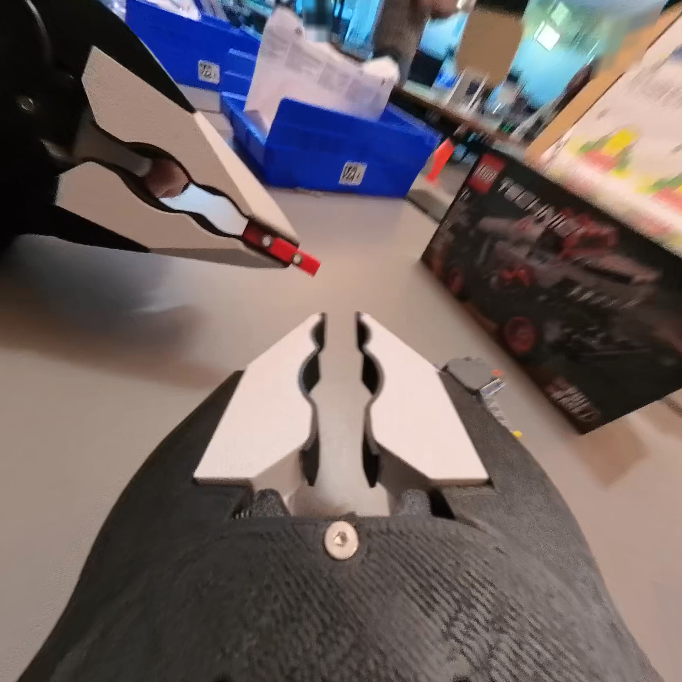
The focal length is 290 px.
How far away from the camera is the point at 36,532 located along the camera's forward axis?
117 millimetres

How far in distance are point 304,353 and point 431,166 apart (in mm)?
2995

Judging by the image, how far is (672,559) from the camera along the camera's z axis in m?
0.199

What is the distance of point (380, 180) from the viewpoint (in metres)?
0.479

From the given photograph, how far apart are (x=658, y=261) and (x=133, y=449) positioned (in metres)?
0.350

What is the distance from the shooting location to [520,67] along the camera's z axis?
436.9 centimetres

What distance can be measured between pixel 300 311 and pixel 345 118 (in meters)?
0.289

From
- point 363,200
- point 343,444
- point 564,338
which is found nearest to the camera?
point 343,444

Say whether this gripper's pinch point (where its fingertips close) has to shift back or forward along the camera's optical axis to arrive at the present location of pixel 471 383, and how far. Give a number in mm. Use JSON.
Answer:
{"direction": "forward", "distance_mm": 65}

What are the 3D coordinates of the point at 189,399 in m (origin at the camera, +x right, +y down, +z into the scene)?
(-0.091, 0.035, 0.173)

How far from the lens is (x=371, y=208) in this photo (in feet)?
1.499

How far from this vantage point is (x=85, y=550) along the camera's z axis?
118mm

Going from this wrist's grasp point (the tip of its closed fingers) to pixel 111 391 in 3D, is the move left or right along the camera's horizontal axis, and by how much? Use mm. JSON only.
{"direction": "left", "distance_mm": 130}

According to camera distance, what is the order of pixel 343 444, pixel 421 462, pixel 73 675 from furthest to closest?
pixel 343 444
pixel 421 462
pixel 73 675

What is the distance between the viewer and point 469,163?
4.165 meters

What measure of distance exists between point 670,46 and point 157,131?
51.1 centimetres

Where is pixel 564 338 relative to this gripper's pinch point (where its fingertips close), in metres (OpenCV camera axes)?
(0.199, 0.012, 0.101)

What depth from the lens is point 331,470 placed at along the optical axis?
0.170 m

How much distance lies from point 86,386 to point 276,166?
34.4cm

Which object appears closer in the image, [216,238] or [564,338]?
[216,238]

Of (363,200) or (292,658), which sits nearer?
(292,658)

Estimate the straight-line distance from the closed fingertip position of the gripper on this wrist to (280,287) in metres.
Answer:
0.133

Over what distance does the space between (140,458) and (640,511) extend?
34.5 centimetres

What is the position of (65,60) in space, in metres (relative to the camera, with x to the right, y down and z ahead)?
(-0.106, -0.108, 0.110)

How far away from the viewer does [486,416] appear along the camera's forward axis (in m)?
0.078

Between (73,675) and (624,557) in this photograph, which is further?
(624,557)

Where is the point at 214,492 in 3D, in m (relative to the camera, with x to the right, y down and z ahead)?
(-0.027, 0.032, 0.061)
